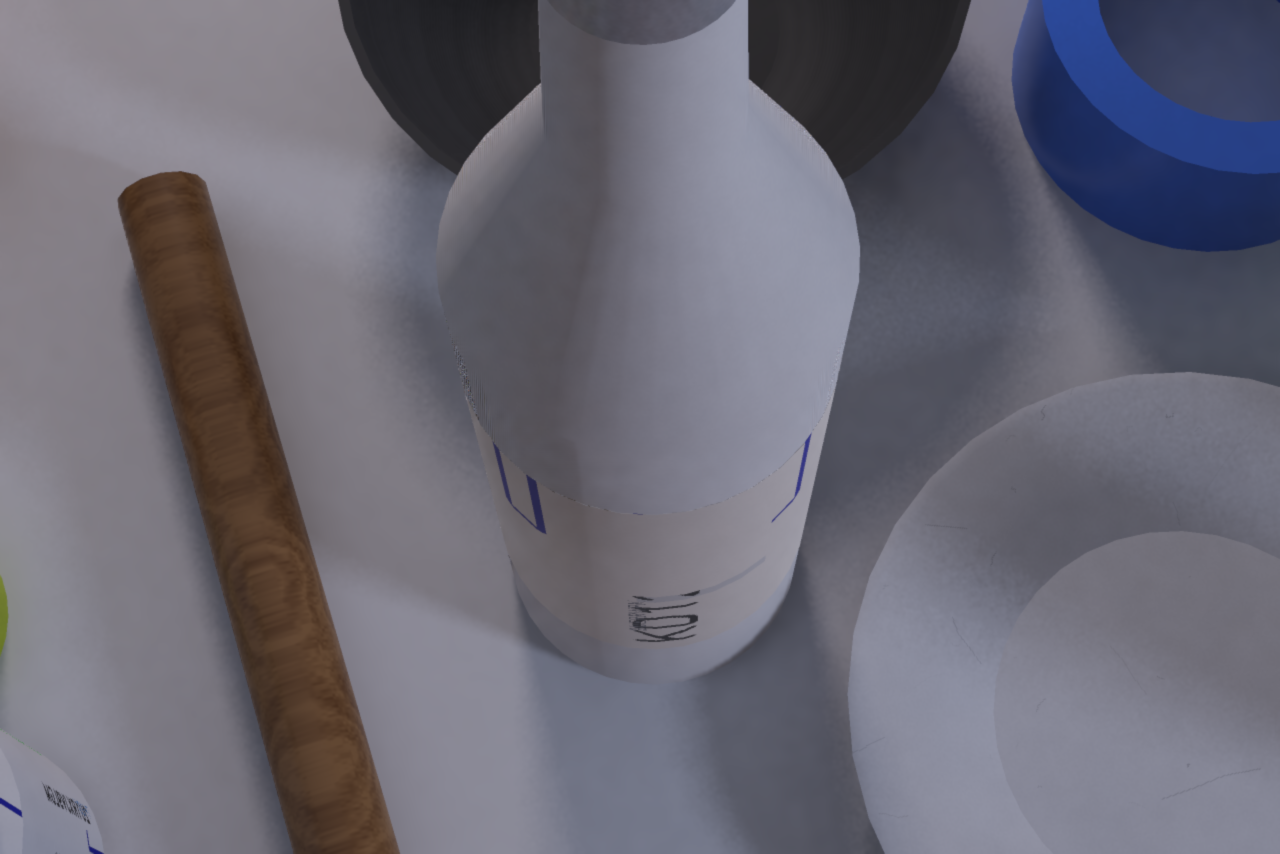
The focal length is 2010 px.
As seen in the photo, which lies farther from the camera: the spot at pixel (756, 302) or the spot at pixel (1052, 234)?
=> The spot at pixel (1052, 234).
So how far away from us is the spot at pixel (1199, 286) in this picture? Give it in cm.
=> 55.9 cm.
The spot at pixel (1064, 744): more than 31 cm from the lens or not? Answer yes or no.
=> Yes.
